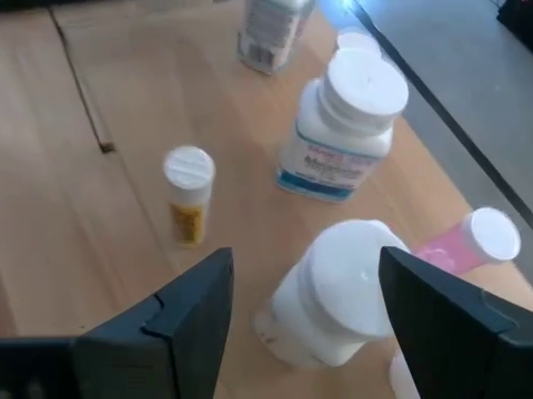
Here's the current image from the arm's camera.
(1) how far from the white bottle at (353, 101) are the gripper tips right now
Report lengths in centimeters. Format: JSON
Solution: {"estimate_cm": 7.6}
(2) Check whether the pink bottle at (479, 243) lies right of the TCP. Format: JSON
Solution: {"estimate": true}
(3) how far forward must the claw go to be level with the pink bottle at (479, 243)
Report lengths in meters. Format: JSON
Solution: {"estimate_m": 0.049}
